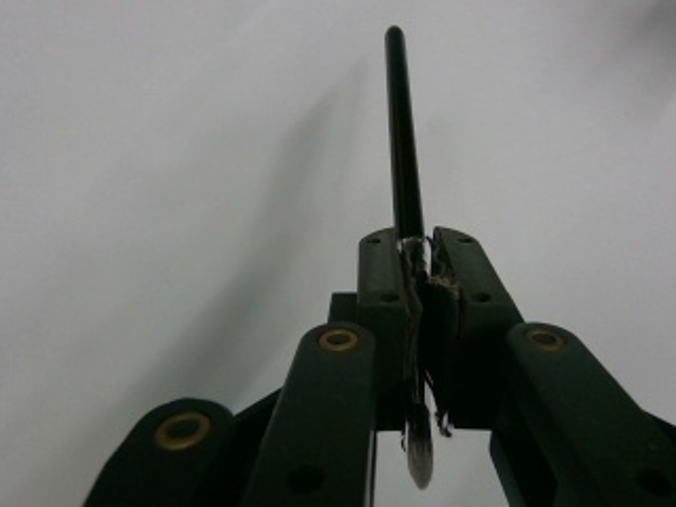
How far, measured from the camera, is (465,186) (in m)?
0.222

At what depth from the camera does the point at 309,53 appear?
23.3cm

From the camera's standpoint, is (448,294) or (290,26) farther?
(290,26)

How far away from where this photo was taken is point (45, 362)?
19.0 centimetres

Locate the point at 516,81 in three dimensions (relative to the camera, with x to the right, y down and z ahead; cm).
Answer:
(9.6, -9.2, 23.9)

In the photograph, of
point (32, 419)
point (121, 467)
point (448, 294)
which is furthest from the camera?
point (32, 419)

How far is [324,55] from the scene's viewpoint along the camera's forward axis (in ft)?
0.766

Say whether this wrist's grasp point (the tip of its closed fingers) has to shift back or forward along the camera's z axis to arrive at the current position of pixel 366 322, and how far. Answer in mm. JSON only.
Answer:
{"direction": "back", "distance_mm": 34}

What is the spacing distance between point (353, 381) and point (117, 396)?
16.0 centimetres

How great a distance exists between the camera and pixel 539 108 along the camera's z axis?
23.6 cm

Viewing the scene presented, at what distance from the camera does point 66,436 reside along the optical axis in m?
0.184

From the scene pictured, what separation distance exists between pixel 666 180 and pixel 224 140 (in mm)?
229

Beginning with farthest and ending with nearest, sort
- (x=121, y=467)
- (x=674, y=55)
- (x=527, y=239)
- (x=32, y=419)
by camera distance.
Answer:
1. (x=674, y=55)
2. (x=527, y=239)
3. (x=32, y=419)
4. (x=121, y=467)

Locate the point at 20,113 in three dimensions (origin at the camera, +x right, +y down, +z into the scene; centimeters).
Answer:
(-14.1, -6.3, 21.5)

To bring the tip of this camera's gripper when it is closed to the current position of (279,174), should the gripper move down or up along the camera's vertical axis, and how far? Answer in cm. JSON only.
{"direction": "up", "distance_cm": 4.4}

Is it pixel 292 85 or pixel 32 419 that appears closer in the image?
pixel 32 419

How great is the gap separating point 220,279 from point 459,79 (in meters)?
0.157

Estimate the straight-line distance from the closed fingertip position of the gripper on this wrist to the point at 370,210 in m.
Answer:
0.106

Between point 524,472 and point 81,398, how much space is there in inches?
7.02

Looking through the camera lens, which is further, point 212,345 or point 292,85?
point 292,85

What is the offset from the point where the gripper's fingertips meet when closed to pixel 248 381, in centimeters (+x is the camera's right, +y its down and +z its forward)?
(-5.5, 4.5, 8.0)

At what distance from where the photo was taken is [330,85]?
0.230 m

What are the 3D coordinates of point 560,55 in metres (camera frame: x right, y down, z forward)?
(0.124, -0.110, 0.245)

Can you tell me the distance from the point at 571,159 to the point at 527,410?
0.206 meters

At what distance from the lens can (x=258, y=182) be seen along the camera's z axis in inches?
8.44

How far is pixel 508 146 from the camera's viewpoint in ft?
0.751
